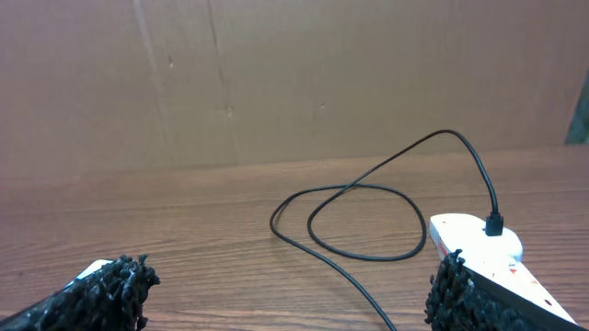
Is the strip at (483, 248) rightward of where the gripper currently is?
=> yep
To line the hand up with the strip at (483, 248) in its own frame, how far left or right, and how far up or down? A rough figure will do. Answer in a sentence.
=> The in-plane displacement from the gripper axis to the strip at (483, 248) amounts to 18cm right and 11cm down.
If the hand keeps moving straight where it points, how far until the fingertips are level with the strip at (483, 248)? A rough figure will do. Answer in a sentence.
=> The forward offset of the strip at (483, 248) from the gripper's fingertips along the gripper's pointing direction is 15cm.
